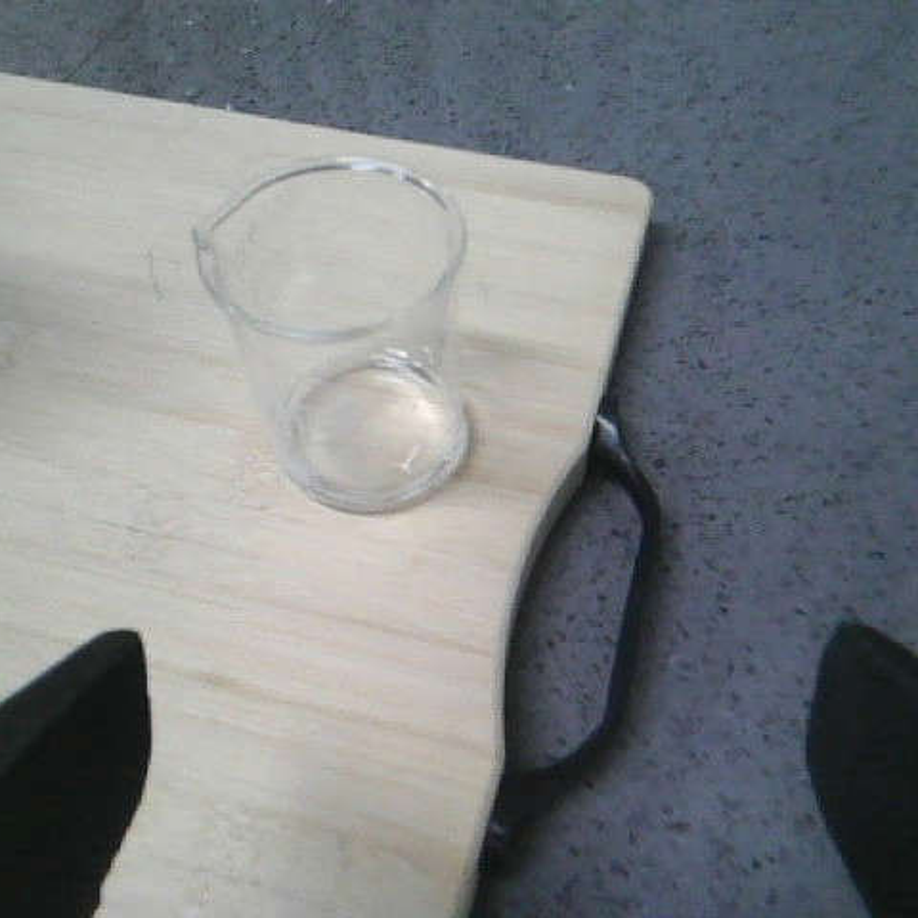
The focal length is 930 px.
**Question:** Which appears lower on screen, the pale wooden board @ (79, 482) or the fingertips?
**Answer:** The fingertips.

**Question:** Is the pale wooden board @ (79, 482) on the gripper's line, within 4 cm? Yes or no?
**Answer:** No.

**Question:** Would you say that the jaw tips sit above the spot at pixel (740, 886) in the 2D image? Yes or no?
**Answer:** Yes.

